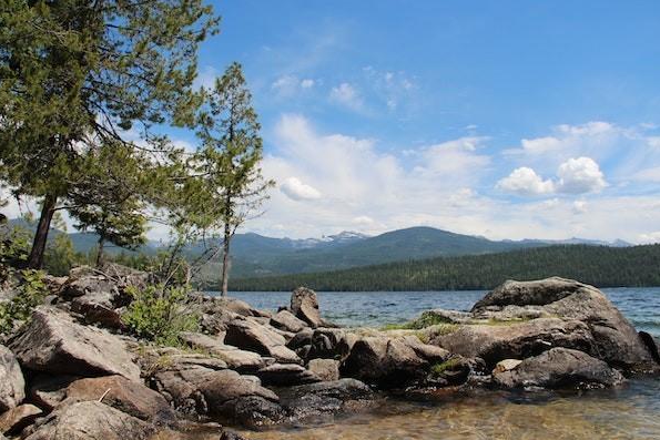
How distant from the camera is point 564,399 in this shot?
546 inches

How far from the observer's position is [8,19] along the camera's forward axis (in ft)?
54.0

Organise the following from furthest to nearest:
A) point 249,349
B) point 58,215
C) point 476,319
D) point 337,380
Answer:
point 58,215 → point 476,319 → point 249,349 → point 337,380

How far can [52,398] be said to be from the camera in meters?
10.1

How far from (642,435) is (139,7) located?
23.0 m

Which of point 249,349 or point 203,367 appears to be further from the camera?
point 249,349

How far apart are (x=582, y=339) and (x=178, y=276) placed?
14468mm

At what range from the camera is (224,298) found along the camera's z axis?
2879cm

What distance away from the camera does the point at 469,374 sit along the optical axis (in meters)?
16.3

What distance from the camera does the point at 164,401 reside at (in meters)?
11.0

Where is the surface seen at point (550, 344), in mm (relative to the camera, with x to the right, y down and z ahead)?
(7615, 4286, 17613)

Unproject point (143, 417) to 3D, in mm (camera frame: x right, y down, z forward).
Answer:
(-3743, 3965, 10241)

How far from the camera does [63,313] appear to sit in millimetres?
14988

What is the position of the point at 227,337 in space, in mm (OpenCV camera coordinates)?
(-3481, 4010, 17398)

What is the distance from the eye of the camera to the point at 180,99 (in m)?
22.8

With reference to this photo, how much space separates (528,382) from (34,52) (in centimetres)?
1998

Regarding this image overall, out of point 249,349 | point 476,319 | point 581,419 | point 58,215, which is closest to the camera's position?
point 581,419

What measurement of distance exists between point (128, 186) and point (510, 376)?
1524 centimetres

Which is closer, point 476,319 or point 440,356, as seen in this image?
point 440,356

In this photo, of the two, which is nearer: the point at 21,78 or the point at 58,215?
the point at 21,78

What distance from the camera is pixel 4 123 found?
17.3 meters

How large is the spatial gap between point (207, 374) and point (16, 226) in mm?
6897

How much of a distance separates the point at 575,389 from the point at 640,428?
13.7 ft
